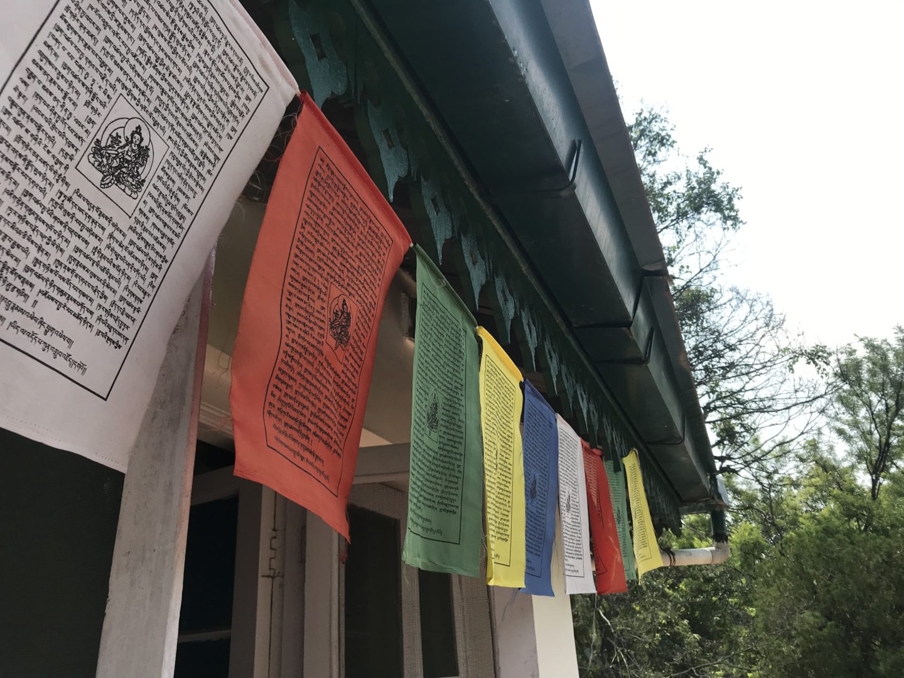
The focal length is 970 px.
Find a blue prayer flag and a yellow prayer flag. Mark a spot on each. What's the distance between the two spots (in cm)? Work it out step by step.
Blue prayer flag: pixel (540, 490), depth ~ 142.9 cm
Yellow prayer flag: pixel (503, 464), depth ~ 122.5 cm
Offset across the image ~ 9.1 cm
Depth offset = 142.9 - 122.5 = 20.4 cm
Straight-line distance = sqrt(offset across the image**2 + depth offset**2) = sqrt(9.1**2 + 20.4**2) = 22.3 cm
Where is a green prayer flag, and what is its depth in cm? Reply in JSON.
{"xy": [443, 434], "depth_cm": 107.6}
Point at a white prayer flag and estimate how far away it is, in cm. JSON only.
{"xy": [574, 511], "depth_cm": 161.2}
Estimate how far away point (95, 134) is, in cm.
67.7
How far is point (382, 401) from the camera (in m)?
1.691
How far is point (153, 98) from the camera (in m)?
0.711
